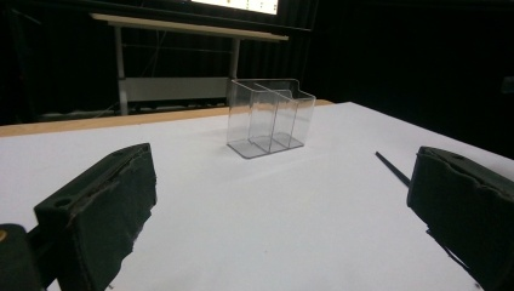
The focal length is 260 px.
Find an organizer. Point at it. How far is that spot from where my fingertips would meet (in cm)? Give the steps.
Where the fingertips would meet: pixel (279, 163), depth ≈ 11.4 cm
Organizer: pixel (270, 115), depth ≈ 37.5 cm
Ahead = object depth - fingertip depth = 37.5 - 11.4 = 26.1 cm
Right of the fingertips ≈ 1.0 cm
Down from the fingertips ≈ -5.0 cm
Distance = sqrt(ahead^2 + right^2 + down^2) = sqrt(26.1^2 + 1.0^2 + (-5.0)^2) = 26.6 cm
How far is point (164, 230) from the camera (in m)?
0.238
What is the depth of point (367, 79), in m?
1.367
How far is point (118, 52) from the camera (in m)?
1.457
